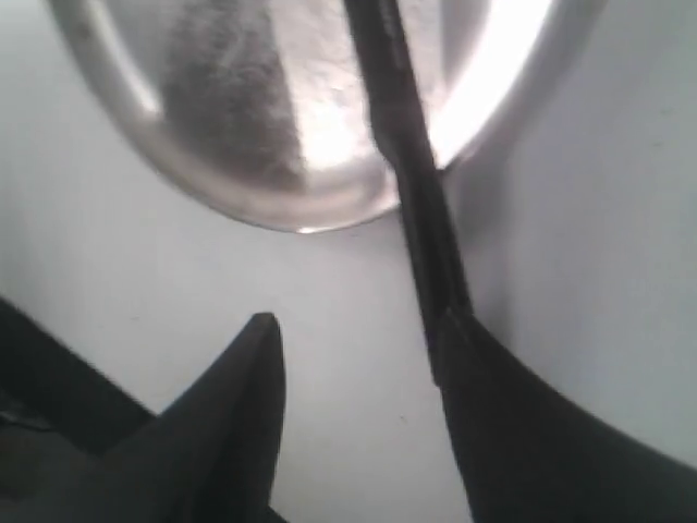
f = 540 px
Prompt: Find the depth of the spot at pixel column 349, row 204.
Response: It's 23.9 cm away.

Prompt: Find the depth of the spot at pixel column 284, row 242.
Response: It's 27.8 cm away.

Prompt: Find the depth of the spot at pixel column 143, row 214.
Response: It's 33.8 cm away.

